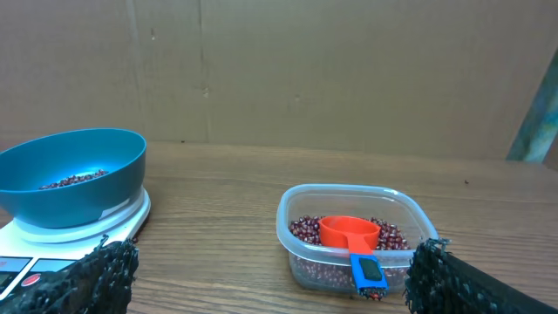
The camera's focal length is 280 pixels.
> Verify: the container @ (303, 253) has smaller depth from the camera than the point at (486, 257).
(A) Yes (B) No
(A) Yes
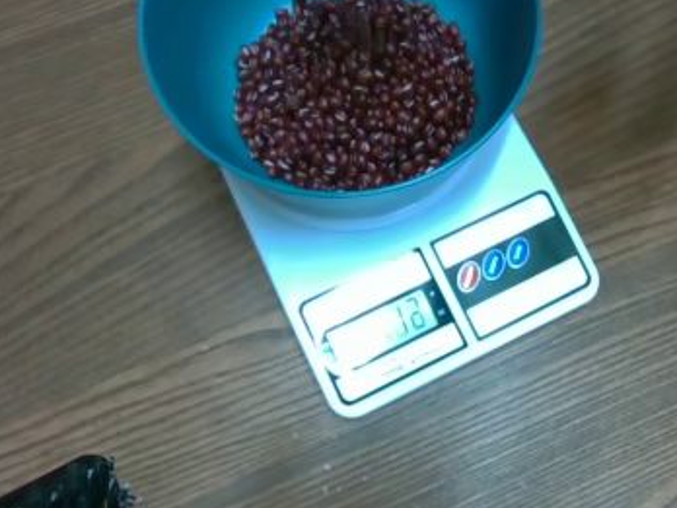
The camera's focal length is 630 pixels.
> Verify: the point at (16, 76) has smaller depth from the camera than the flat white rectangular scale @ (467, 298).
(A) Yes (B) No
(B) No
